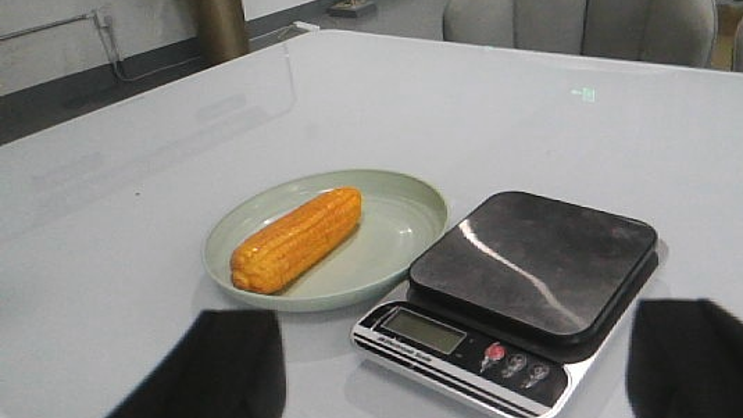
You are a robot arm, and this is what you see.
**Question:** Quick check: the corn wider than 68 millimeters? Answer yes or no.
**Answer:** no

